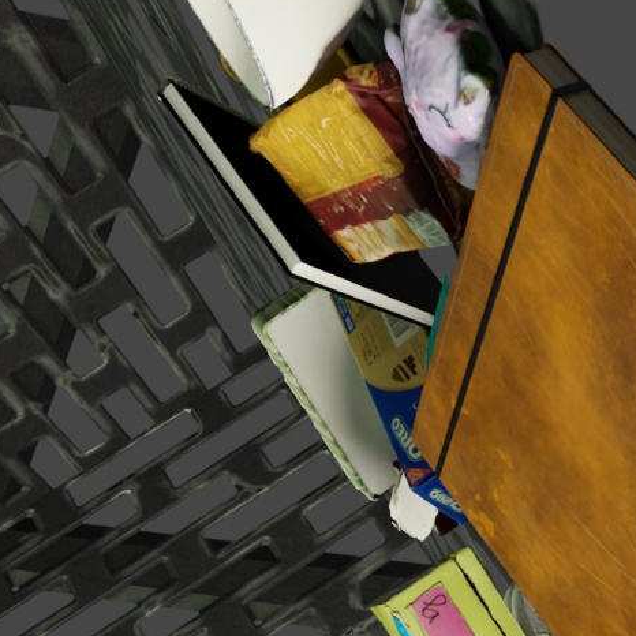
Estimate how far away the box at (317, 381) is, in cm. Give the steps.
Opposite edges: (279, 298), (393, 486)
Actual size ≈ 19.8 cm
Apparent size = √((393 − 279)² + (486 − 298)²) = 220 px
Focal length ≈ 1250 px
Distance from the camera = focal length × actual size ÷ apparent size = 1250 × 19.8 ÷ 220 = 112.5 cm
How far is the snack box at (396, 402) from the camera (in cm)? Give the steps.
Opposite edges: (374, 307), (457, 523)
Actual size ≈ 15.1 cm
Apparent size = √((457 − 374)² + (523 − 307)²) = 231 px
Distance from the camera = focal length × actual size ÷ apparent size = 1250 × 15.1 ÷ 231 = 81.7 cm
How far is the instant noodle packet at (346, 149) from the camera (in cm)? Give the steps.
Opposite edges: (337, 76), (441, 246)
Actual size ≈ 10.2 cm
Apparent size = √((441 − 337)² + (246 − 76)²) = 199 px
Distance from the camera = focal length × actual size ÷ apparent size = 1250 × 10.2 ÷ 199 = 64.1 cm
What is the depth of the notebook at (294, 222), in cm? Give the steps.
Opposite edges: (160, 98), (434, 316)
Actual size ≈ 21.2 cm
Apparent size = √((434 − 160)² + (316 − 98)²) = 350 px
Distance from the camera = focal length × actual size ÷ apparent size = 1250 × 21.2 ÷ 350 = 75.7 cm
